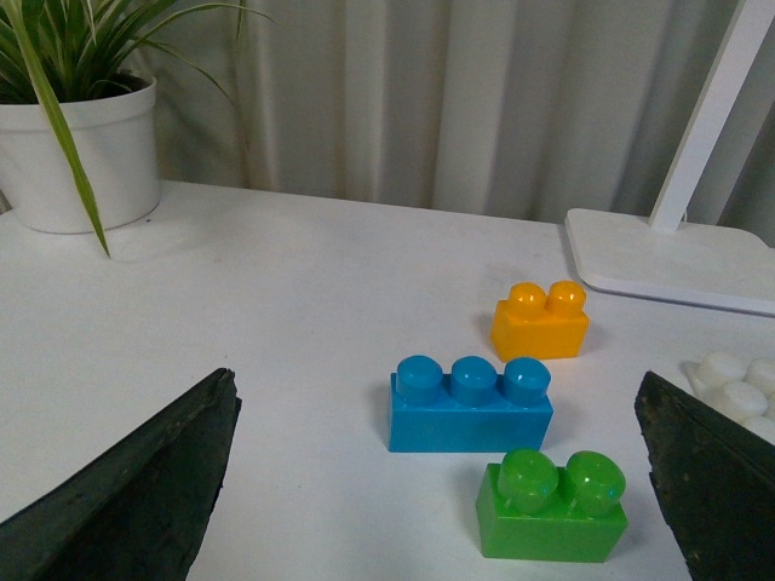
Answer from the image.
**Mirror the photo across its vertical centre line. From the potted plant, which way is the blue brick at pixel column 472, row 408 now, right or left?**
left

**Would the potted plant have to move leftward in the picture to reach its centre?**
no

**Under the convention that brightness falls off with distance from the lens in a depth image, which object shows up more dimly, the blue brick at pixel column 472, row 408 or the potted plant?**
the potted plant

